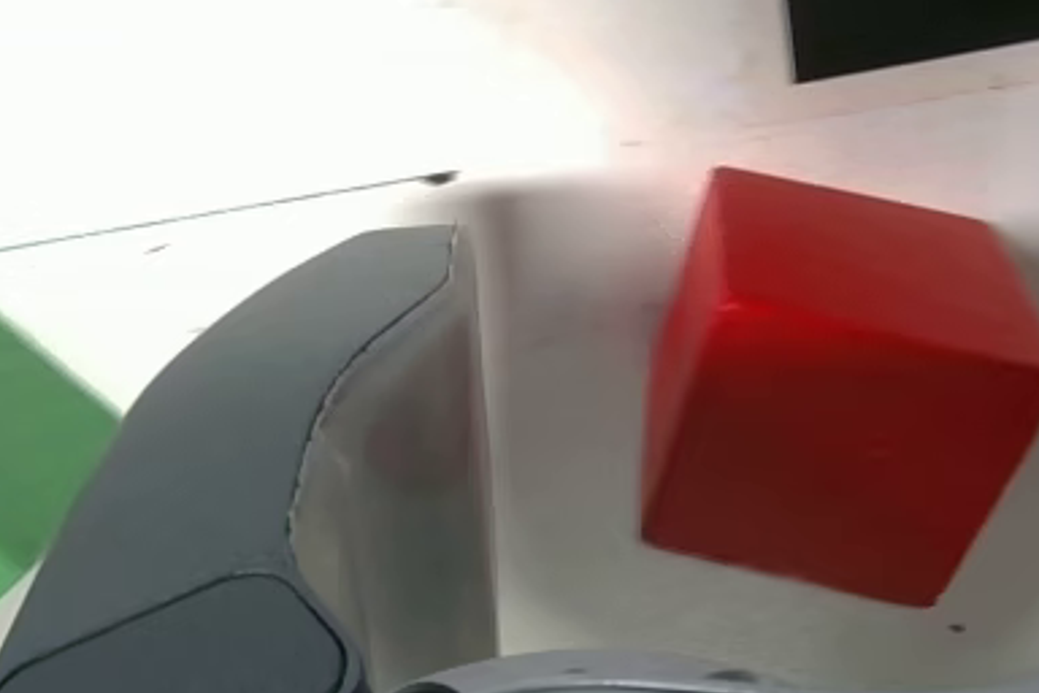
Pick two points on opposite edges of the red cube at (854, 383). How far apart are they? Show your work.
Real size ≈ 5.2 cm
Edge pixels: (809, 577), (896, 205)
Size in pixels = √((896 - 809)² + (577 - 205)²) = 382 px
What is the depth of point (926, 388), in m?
0.119
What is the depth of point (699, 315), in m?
0.130
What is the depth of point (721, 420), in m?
0.127
